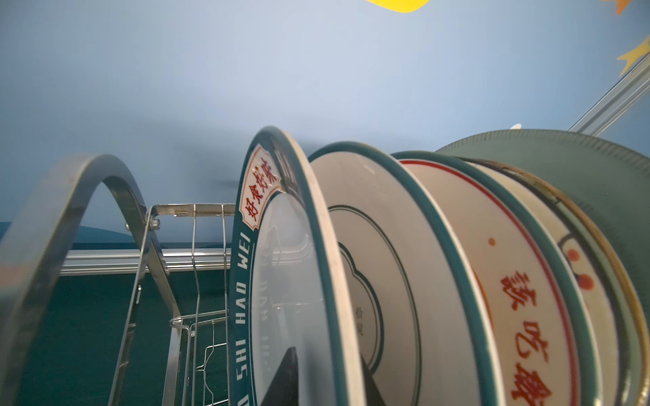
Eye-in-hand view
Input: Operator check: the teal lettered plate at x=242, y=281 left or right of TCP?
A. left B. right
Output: A
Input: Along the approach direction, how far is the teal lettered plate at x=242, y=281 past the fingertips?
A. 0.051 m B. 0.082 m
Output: B
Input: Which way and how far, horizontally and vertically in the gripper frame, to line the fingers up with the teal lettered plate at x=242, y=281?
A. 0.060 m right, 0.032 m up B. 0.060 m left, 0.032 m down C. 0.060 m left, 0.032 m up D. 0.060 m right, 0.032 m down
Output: B
